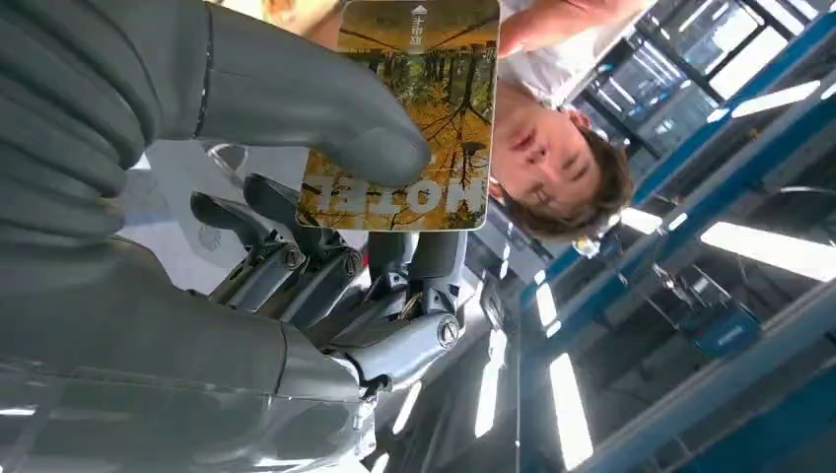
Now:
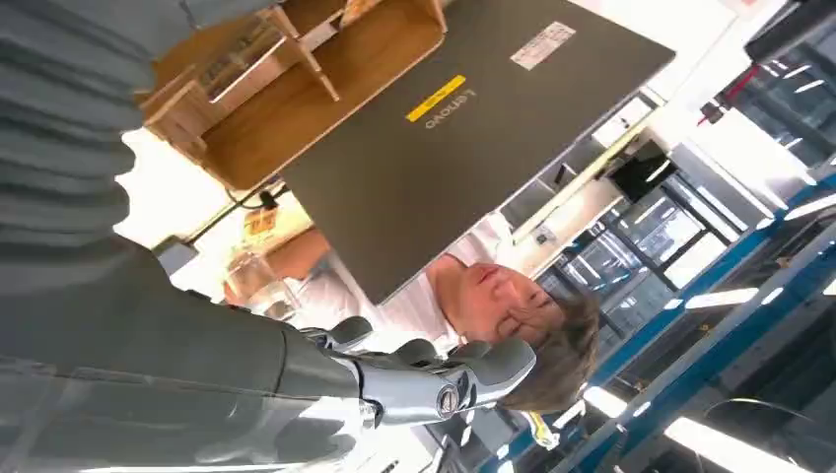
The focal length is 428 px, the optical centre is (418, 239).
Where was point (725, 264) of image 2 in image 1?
[783, 61]
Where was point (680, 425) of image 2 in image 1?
[718, 228]
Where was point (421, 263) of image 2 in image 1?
out of view
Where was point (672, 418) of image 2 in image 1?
[710, 224]
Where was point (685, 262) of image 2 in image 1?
[736, 67]
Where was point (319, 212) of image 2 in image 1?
out of view
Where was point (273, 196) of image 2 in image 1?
out of view
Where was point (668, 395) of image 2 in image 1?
[707, 205]
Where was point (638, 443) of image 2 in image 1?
[672, 254]
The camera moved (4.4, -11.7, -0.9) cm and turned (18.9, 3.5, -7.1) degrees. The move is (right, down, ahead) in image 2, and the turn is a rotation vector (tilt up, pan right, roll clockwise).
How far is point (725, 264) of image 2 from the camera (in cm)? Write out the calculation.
Same point in image 1: (783, 61)
Lens distortion: small
Without the rotation = (783, 61) rotated by (-18.9, -3.5, 7.1) degrees = (730, 255)
Parallax in y = 255 - 264 = -9 px, too small to triangulate
Depth ≈ 453.4 cm
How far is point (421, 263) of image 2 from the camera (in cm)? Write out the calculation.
Same point in image 1: out of view, so can't triangulate
Depth ≈ 36.9 cm
